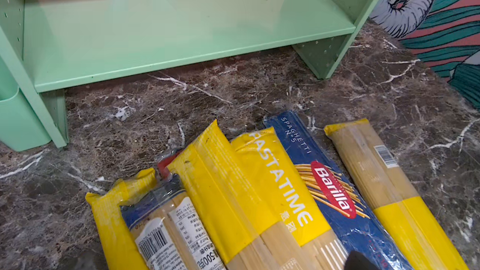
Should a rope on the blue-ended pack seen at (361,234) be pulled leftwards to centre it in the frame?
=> yes
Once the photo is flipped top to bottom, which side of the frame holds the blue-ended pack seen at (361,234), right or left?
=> right
